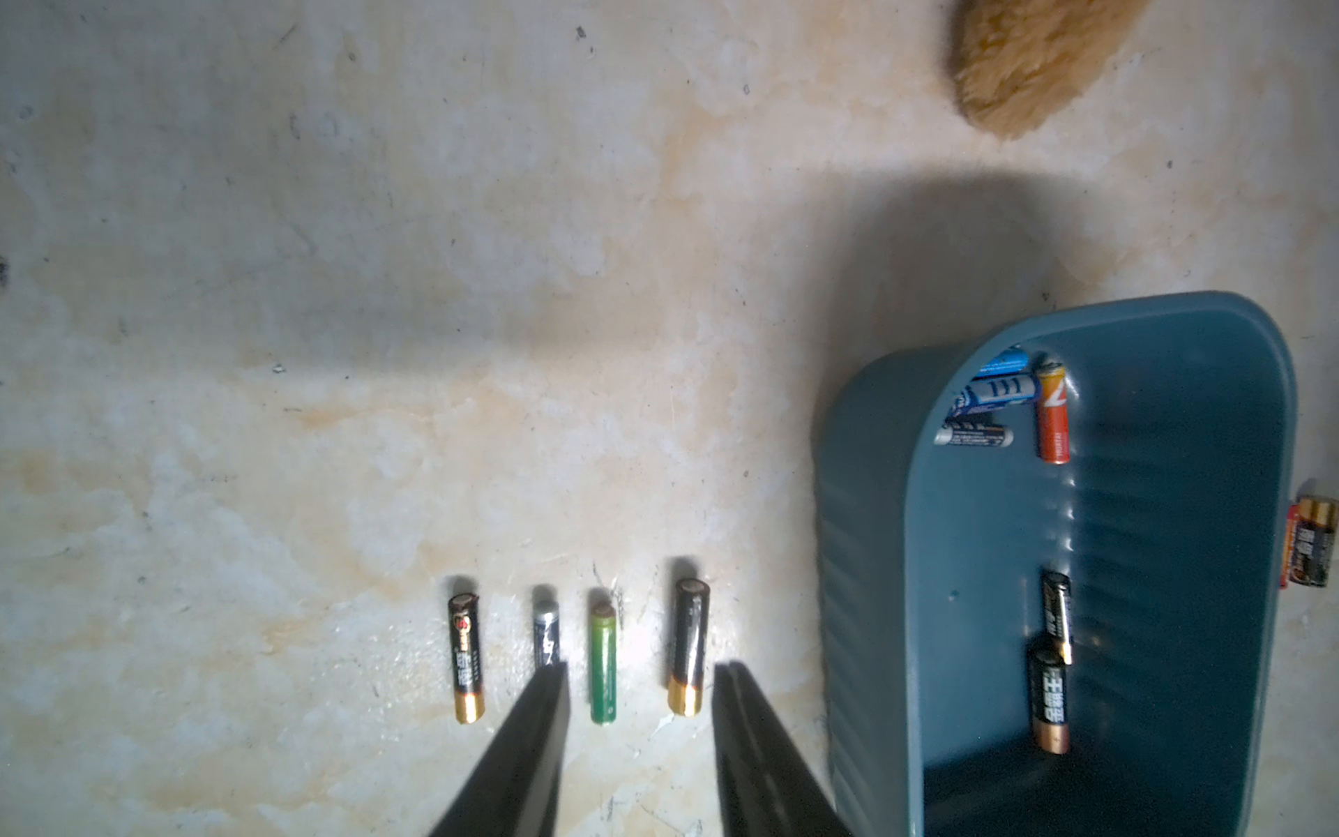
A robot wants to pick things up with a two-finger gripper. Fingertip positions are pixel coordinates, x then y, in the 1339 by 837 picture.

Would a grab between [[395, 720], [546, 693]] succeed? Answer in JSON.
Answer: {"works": true}

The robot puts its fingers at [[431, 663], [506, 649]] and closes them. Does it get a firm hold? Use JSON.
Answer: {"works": true}

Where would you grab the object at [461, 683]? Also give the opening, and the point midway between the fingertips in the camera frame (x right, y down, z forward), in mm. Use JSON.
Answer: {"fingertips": [[423, 659], [513, 647]], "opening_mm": 31, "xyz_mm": [-68, 81, 174]}

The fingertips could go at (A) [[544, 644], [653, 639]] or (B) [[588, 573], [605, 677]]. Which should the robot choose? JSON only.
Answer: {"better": "B", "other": "blocked"}

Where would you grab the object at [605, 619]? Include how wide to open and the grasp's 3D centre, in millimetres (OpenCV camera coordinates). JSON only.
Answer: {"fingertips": [[588, 587], [614, 662]], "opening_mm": 32, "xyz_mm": [-20, 76, 184]}

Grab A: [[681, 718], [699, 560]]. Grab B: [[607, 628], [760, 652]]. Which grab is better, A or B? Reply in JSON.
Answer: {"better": "A", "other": "blocked"}

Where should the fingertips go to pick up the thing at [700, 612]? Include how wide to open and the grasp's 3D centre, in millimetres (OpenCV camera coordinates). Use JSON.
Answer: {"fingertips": [[643, 644], [723, 637]], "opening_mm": 34, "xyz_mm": [13, 85, 192]}

